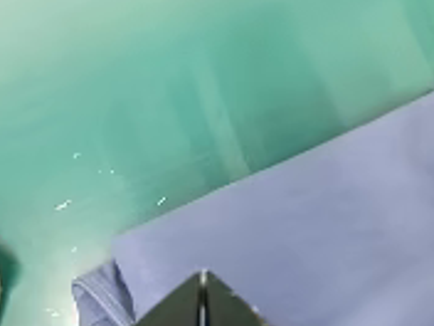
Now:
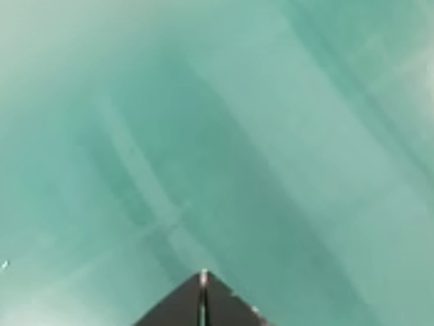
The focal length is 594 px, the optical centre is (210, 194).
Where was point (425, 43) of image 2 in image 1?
out of view
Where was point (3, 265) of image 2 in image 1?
[162, 202]
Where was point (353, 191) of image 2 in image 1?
out of view
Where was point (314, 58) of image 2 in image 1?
out of view
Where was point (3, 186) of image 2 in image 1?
[171, 125]
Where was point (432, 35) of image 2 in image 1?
out of view
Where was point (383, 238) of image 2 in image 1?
out of view
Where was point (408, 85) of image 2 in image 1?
out of view
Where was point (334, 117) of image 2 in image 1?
out of view
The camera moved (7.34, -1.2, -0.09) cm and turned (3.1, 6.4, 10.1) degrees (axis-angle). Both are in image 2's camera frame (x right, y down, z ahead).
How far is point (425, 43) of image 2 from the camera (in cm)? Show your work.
Match in image 1: out of view, so can't triangulate
Estimated depth ≈ 46.4 cm
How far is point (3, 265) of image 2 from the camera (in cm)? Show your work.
Match in image 1: (162, 202)
Lens distortion: small
Without the rotation = (162, 202) rotated by (-3.1, -6.4, -10.1) degrees = (100, 249)
Parallax in x = 100 − 3 = 97 px
Pixels from centre = 100 − 210 = -110 px
Depth = (focal length × move right − pixels from centre × move ahead) ÷ parallax = (594 × 7.34 − (-110) × (-0.09)) ÷ 97 = (4359.96 − 9.9) ÷ 97 = 4350.06 ÷ 97 = 44.8 cm
